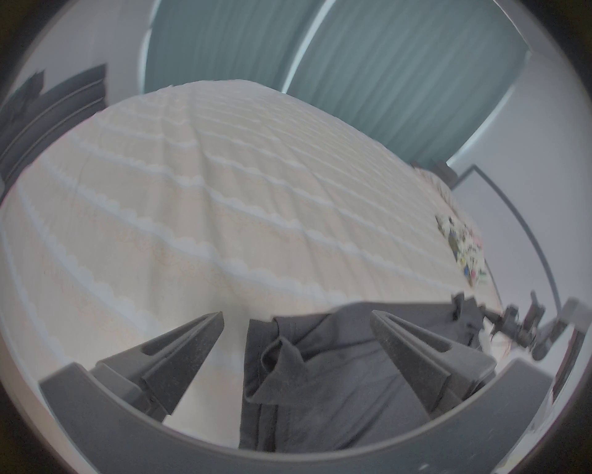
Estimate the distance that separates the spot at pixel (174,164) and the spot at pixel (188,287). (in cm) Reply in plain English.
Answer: About 17.5 centimeters, straight-line.
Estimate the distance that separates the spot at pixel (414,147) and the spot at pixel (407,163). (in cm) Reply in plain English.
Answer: About 18.8 centimeters, straight-line.
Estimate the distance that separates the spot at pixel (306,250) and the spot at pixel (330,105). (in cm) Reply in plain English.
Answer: About 148.6 centimeters, straight-line.
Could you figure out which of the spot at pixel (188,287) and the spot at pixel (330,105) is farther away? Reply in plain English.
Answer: My answer is the spot at pixel (330,105).
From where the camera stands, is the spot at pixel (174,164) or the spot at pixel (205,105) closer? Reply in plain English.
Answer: The spot at pixel (174,164) is closest.
